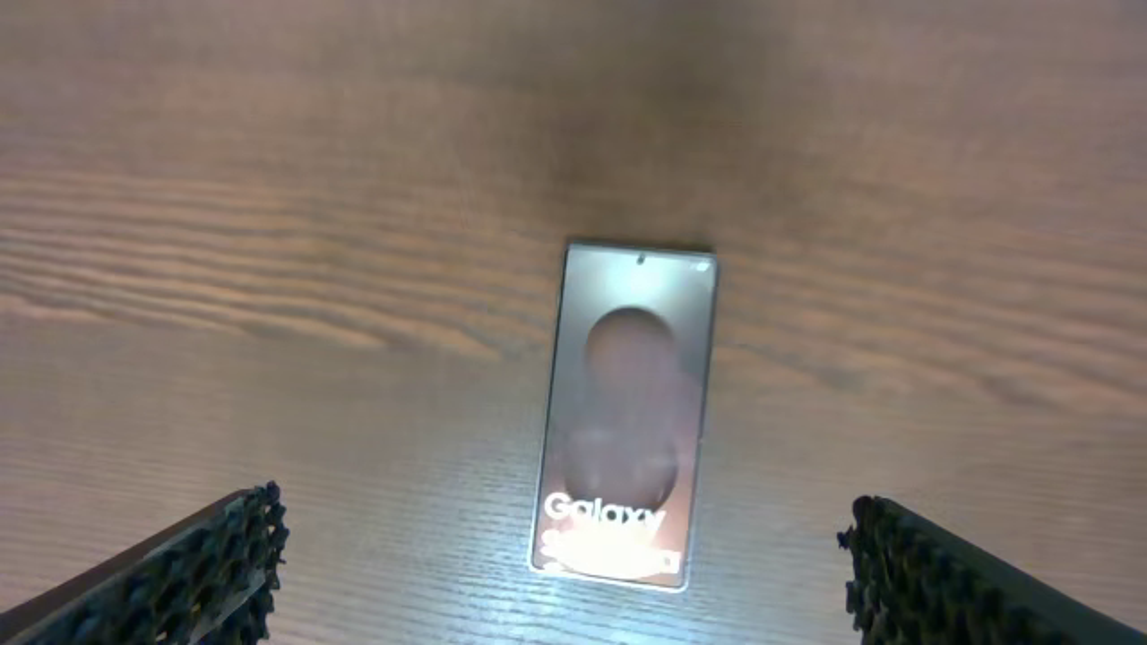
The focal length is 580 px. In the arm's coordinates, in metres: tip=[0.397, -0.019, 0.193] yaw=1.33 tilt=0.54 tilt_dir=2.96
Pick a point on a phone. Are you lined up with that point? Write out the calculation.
Phone: pixel (638, 292)
Spot straight below the gripper: (588, 425)
Offset right in the image ≈ 0.024 m
Offset up in the image ≈ 0.066 m
Image right, in the arm's axes = (cos(yaw), sin(yaw)) = (cos(1.33), sin(1.33)) = (0.238, 0.971)
Image up, in the arm's axes = (-sin(yaw), cos(yaw)) = (-0.971, 0.238)
Move = offset right * image right + offset up * image up = 0.024 * (0.238, 0.971) + 0.066 * (-0.971, 0.238) = (-0.058, 0.039) m
New position = tip + move = (0.397, -0.019) + (-0.058, 0.039) = (0.339, 0.020) m
Length of the move = sqrt((-0.058)^2 + 0.039^2) = 0.070 m
Lined up (within 0.02 m)? 0.070 >= 0.02, so no
